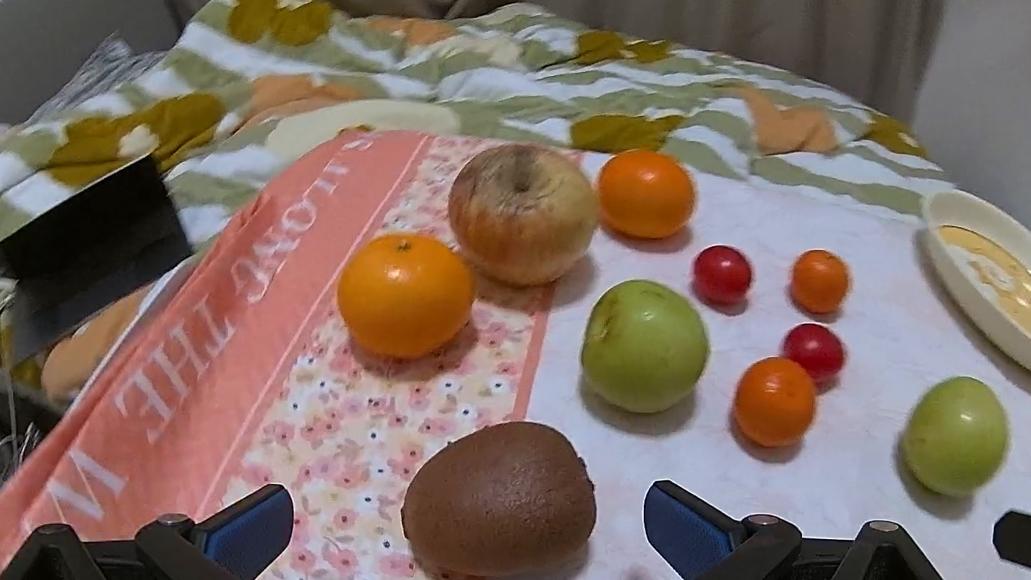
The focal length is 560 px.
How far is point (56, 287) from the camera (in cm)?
60.7
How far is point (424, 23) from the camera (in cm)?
100.5
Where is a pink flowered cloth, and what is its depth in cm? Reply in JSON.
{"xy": [189, 357], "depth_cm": 23.3}
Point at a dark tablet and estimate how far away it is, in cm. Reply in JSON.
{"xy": [89, 238], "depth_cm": 62.1}
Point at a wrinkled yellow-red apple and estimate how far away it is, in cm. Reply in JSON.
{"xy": [522, 213], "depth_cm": 23.8}
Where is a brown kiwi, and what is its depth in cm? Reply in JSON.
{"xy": [499, 500], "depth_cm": 16.7}
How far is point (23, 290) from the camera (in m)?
0.61
